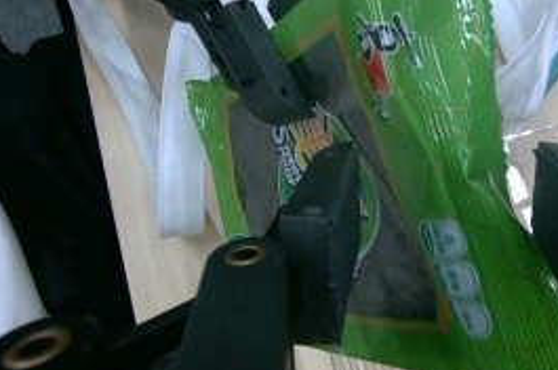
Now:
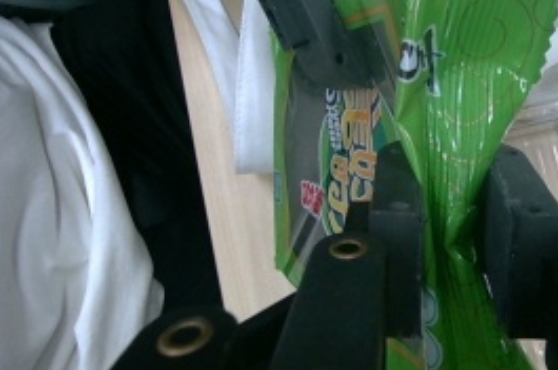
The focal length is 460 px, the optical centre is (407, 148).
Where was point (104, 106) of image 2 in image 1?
[7, 178]
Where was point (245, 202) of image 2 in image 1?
[170, 268]
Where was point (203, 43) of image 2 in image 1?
[121, 108]
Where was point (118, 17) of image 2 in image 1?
[25, 85]
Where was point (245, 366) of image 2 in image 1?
on the gripper
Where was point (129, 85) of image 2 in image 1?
[38, 154]
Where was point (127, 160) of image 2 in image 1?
[35, 235]
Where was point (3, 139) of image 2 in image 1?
out of view
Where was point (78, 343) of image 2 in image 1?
out of view
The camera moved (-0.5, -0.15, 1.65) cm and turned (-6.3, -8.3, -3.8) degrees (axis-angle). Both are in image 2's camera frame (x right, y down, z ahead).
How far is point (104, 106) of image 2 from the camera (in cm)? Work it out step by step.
In image 1: (7, 178)
Lens distortion: small
Without the rotation = (7, 178) rotated by (6.3, 8.3, 3.8) degrees = (112, 105)
Shift in x = 112 - 104 = 8 px, too small to triangulate
Depth by eye ≈ 36.6 cm
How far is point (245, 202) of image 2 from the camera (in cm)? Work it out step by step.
In image 1: (170, 268)
Lens distortion: small
Without the rotation = (170, 268) rotated by (6.3, 8.3, 3.8) degrees = (248, 197)
Shift in y = 197 - 202 = -5 px, too small to triangulate
Depth by eye ≈ 29.4 cm
